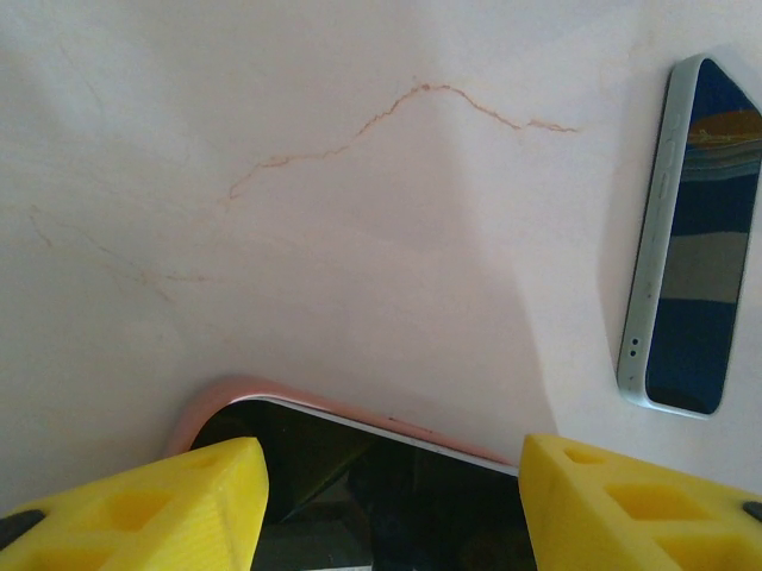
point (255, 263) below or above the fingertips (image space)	above
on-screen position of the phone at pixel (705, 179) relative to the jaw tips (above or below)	above
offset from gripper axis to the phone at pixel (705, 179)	right 13.5 centimeters, up 2.7 centimeters
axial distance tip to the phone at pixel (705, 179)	12.9 centimeters
